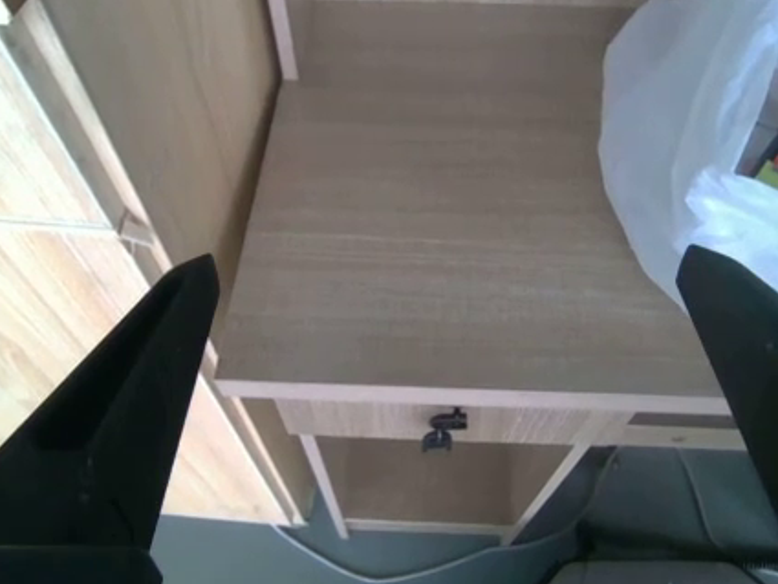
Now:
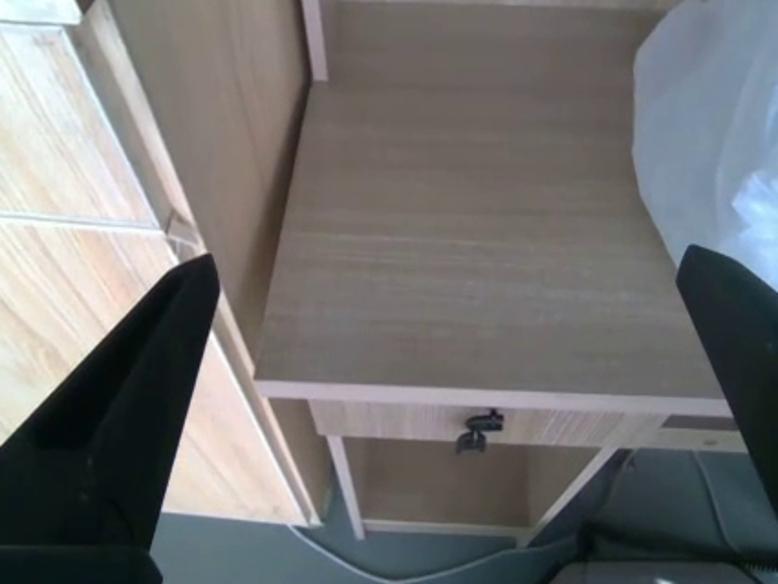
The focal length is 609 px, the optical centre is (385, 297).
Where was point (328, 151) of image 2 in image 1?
[296, 150]
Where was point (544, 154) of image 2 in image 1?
[512, 152]
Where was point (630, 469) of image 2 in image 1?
[615, 467]
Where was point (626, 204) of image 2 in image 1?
[593, 201]
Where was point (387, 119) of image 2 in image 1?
[356, 118]
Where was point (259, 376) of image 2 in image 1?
[221, 375]
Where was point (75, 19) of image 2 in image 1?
[5, 19]
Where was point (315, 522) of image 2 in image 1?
[298, 522]
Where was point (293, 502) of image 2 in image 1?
[274, 502]
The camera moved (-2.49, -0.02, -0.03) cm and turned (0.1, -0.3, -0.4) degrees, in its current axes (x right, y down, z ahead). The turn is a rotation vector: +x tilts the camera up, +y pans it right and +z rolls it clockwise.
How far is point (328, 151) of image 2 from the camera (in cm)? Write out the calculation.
Same point in image 1: (296, 150)
Lens distortion: small
Without the rotation = (296, 150) rotated by (-0.1, 0.3, 0.4) degrees = (300, 151)
Parallax in x = 300 - 328 = -28 px
Pixels from centre = 300 - 385 = -85 px
Depth = (focal length * move right - pixels from centre * move ahead) / parallax = (609 * (-2.49) - (-85) * (-0.03)) / (-28) = (-1516.41 - 2.55) / (-28) = -1518.96 / (-28) = 54.2 cm
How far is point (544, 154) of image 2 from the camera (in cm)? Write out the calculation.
Same point in image 1: (512, 152)
Lens distortion: small
Without the rotation = (512, 152) rotated by (-0.1, 0.3, 0.4) degrees = (516, 154)
Parallax in x = 516 - 544 = -28 px
Pixels from centre = 516 - 385 = 131 px
Depth = (focal length * move right - pixels from centre * move ahead) / parallax = (609 * (-2.49) - 131 * (-0.03)) / (-28) = (-1516.41 - (-3.93)) / (-28) = -1512.48 / (-28) = 54.0 cm
